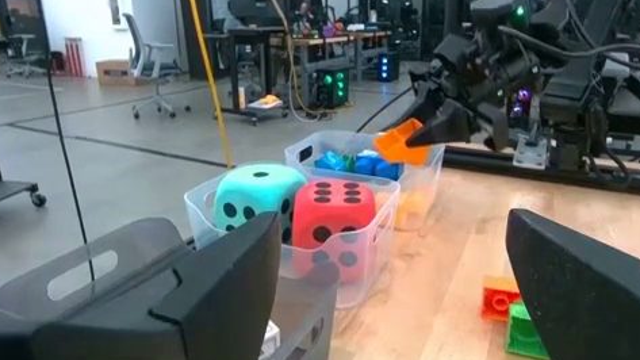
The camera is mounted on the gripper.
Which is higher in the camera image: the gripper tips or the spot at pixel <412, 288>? The gripper tips
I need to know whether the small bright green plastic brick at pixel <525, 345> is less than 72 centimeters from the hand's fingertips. Yes
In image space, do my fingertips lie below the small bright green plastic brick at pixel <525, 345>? No
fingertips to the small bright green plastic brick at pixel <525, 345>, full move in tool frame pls Right: 13.0 centimeters; down: 21.3 centimeters; forward: 17.8 centimeters
